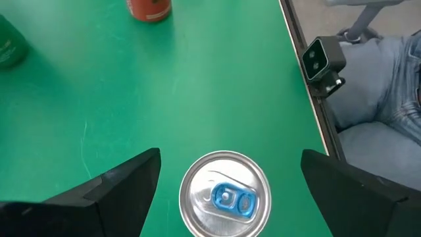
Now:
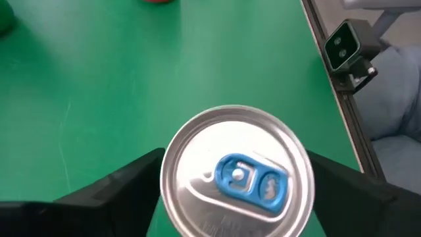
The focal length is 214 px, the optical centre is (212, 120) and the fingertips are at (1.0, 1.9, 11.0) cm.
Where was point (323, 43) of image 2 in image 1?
[301, 53]
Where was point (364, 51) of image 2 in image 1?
[332, 65]
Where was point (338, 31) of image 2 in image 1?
[312, 45]
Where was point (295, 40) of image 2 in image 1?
[277, 49]
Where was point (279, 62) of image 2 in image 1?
[262, 71]
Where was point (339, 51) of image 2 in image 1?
[313, 63]
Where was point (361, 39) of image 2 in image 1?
[329, 57]
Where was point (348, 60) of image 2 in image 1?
[320, 72]
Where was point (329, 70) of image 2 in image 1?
[306, 78]
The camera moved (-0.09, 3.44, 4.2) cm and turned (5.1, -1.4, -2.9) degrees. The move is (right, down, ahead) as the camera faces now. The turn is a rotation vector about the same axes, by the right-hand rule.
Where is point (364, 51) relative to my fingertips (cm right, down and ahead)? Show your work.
In image 1: (332, 65)
Lens distortion: small
With the camera's turn undone = (332, 65) rotated by (-5.1, 1.4, 2.9) degrees = (339, 90)
Parallax in y = 90 − 51 = 39 px
Pixels from centre = 90 − 120 = -30 px
Depth = (focal length × move down − pixels from centre × move ahead) ÷ parallax = (214 × 3.44 − (-30) × 4.2) ÷ 39 = (736.16 − (-126)) ÷ 39 = 862.16 ÷ 39 = 22.1 cm
Right of the camera ≈ 16.0 cm
Down from the camera ≈ -7.3 cm
Offset = (right, down, depth) − fingertips = (16.0, -7.3, 22.1) − (1.0, 1.9, 11.0) = (15.0, -9.2, 11.1) cm
Would closing now pinch that exact spot? no
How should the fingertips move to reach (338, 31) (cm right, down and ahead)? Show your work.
In image 1: (312, 45)
Lens distortion: small
With the camera's turn undone = (312, 45) rotated by (-5.1, 1.4, 2.9) degrees = (319, 70)
Parallax in y = 70 − 31 = 39 px
Pixels from centre = 70 − 120 = -50 px
Depth = (focal length × move down − pixels from centre × move ahead) ÷ parallax = (214 × 3.44 − (-50) × 4.2) ÷ 39 = (736.16 − (-210)) ÷ 39 = 946.16 ÷ 39 = 24.3 cm
Right of the camera ≈ 14.5 cm
Down from the camera ≈ -10.3 cm
Offset = (right, down, depth) − fingertips = (14.5, -10.3, 24.3) − (1.0, 1.9, 11.0) = (13.5, -12.2, 13.3) cm
Would closing now pinch that exact spot? no
